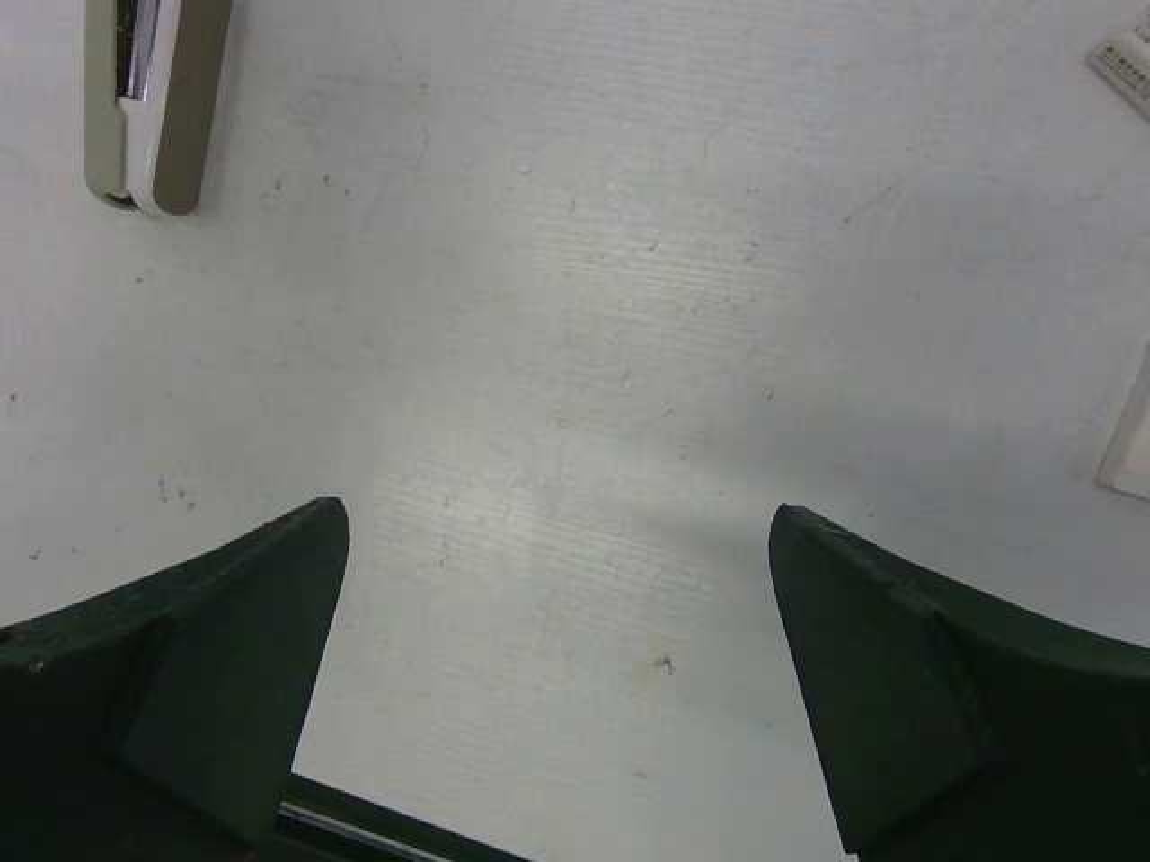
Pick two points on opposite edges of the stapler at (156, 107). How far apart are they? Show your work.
True span ≈ 5.2 cm
Opposite edges: (83, 107), (214, 107)
Apparent span = 214 − 83 = 131 px
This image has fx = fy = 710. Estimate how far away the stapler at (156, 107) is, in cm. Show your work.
Depth = focal length × true span / apparent span = 710 × 5.2 / 131 = 28.2 cm
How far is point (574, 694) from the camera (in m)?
0.296
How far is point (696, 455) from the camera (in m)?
0.275
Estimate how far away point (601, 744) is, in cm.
29.5
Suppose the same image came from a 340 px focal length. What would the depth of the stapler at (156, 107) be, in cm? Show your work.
Depth = focal length × true span / apparent span = 340 × 5.2 / 131 = 13.5 cm
